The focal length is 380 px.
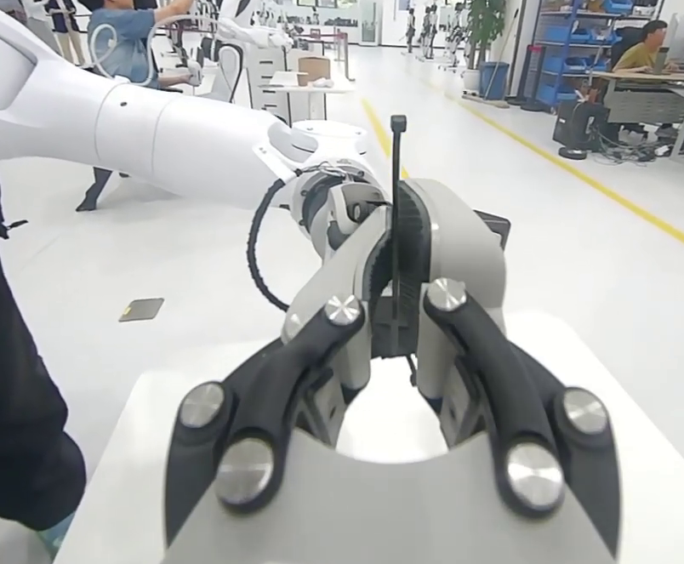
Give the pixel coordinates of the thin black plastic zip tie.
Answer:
(396,161)

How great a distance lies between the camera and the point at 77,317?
1.667 m

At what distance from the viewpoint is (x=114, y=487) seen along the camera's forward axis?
437mm

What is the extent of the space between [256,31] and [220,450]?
9.269 ft

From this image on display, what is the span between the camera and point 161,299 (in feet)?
5.692

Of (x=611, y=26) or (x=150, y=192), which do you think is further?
(x=611, y=26)

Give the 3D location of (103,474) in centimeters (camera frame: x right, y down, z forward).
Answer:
(-22.3, 17.4, 44.9)

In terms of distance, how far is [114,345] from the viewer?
5.092ft

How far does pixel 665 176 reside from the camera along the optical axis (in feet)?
8.957

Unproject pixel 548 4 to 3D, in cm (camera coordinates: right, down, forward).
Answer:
(252.6, -338.7, 375.0)

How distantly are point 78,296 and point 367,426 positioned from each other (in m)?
1.702

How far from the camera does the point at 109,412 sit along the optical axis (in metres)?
1.350

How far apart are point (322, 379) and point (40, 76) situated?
38.3cm

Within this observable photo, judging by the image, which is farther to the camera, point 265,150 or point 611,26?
point 611,26

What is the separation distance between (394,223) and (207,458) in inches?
2.82

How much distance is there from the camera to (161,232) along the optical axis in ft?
7.089

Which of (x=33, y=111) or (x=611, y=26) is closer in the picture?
(x=33, y=111)

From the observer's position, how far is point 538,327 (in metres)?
0.582
